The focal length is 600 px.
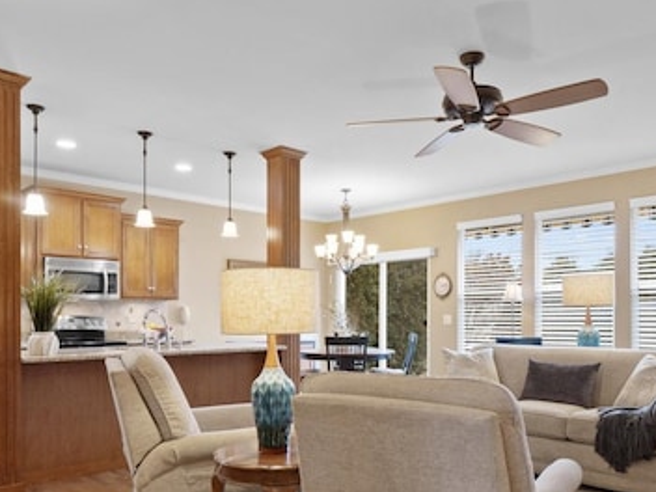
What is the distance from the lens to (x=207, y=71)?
159 inches

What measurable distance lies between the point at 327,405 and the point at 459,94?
2.15m

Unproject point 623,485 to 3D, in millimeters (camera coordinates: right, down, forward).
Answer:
(1867, 1511, 3584)

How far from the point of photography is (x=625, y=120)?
4.83m

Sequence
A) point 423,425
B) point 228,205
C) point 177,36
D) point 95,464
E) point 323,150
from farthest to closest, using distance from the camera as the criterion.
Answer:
point 228,205 > point 323,150 > point 95,464 > point 177,36 > point 423,425

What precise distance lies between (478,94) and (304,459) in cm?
246

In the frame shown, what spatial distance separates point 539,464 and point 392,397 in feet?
9.24

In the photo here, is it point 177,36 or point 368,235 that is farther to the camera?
point 368,235

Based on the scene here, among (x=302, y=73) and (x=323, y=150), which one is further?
(x=323, y=150)

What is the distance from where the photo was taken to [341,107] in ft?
15.2

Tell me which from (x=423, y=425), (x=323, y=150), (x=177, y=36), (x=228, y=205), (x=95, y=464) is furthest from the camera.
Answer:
(x=228, y=205)

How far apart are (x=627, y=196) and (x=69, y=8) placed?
5.20m

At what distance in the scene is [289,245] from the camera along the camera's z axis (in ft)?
18.1

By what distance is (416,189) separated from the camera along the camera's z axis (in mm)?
7366

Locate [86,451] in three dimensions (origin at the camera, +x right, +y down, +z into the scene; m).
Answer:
(-1.79, 1.54, 4.37)

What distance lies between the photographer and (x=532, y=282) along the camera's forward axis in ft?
22.1

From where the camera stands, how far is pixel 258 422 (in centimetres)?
251

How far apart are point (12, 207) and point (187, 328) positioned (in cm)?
382

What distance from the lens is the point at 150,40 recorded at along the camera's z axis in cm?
361

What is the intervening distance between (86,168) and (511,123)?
4652 millimetres

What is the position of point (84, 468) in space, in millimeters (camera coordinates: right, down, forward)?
(-1796, 1654, 4332)

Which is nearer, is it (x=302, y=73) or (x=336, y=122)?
(x=302, y=73)

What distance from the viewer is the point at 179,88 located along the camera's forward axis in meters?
4.34
